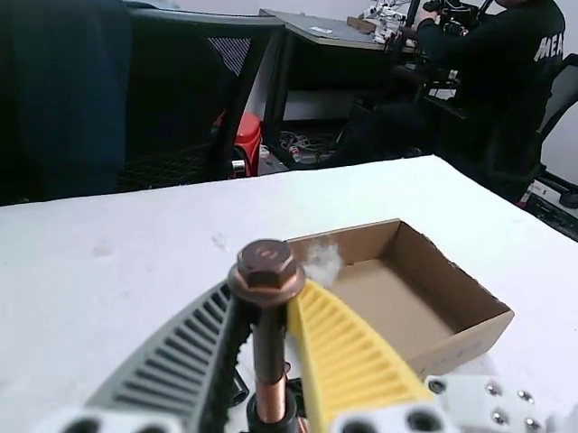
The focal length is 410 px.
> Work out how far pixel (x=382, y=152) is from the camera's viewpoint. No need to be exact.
86 inches.
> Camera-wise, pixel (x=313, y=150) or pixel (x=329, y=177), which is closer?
Pixel (x=329, y=177).
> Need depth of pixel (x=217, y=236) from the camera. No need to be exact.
18 inches.
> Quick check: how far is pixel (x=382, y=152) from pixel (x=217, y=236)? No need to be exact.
74 inches.
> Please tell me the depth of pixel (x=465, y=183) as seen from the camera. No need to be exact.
27 inches.
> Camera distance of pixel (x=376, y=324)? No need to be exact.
15 inches.
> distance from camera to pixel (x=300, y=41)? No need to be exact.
92 inches.
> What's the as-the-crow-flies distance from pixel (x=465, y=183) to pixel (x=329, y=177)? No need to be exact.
10 inches.
